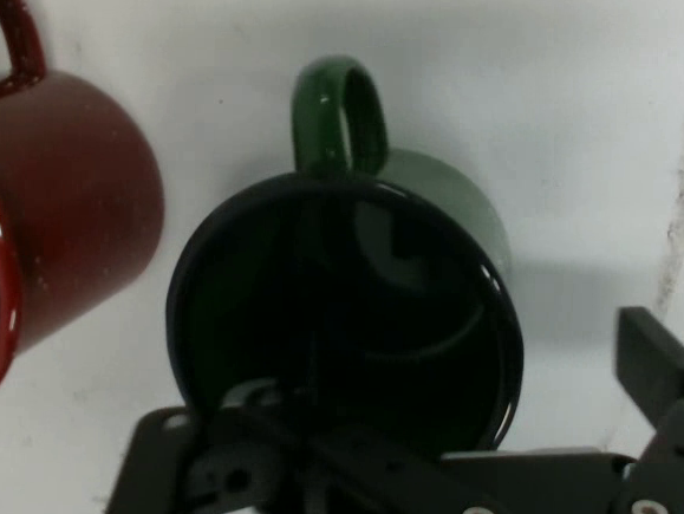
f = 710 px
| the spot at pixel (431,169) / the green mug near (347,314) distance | 5.4 cm |
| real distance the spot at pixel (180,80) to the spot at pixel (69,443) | 16.1 cm |
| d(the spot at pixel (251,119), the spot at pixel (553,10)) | 9.9 cm |
